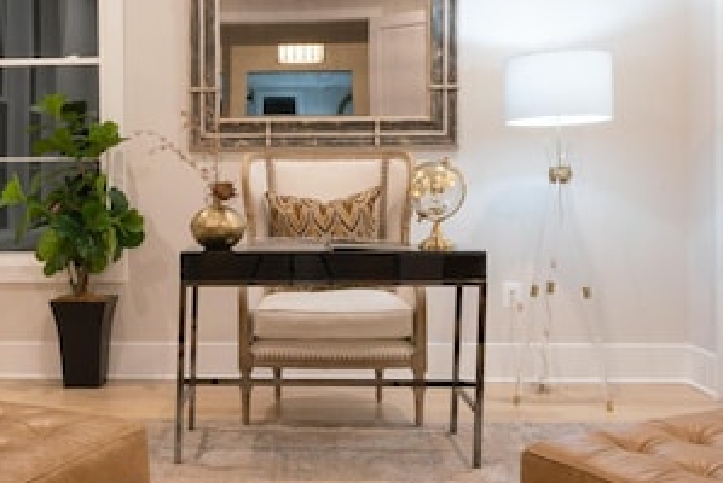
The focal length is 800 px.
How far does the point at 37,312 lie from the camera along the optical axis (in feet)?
12.6

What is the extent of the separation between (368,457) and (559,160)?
1.78m

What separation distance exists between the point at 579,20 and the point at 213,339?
91.3 inches

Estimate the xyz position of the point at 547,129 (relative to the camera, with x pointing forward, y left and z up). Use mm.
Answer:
(3904, -867, 540)

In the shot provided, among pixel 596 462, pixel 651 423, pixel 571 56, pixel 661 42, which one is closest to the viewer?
pixel 596 462

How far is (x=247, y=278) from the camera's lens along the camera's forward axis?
2.58 m

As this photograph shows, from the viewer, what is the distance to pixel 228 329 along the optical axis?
3.90 m

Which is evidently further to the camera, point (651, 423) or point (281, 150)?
point (281, 150)

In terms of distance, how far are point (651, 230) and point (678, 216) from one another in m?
0.14

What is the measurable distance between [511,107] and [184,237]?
1.63 meters

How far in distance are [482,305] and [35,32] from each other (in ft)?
8.75

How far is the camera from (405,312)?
2.86m

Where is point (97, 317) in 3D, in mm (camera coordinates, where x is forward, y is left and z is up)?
(3624, 1224, -350)

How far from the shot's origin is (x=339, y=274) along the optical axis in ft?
8.54

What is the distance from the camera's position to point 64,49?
386cm

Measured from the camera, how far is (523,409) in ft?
11.5

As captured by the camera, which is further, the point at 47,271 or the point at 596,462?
the point at 47,271

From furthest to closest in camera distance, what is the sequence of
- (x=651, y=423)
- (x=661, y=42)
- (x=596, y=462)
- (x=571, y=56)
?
(x=661, y=42), (x=571, y=56), (x=651, y=423), (x=596, y=462)

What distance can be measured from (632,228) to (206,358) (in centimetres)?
212

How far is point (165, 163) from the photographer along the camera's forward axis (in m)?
3.81

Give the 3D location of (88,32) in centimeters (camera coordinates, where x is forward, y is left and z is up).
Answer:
(385, 137, 105)

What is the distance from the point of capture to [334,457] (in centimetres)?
280

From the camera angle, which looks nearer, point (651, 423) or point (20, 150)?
point (651, 423)
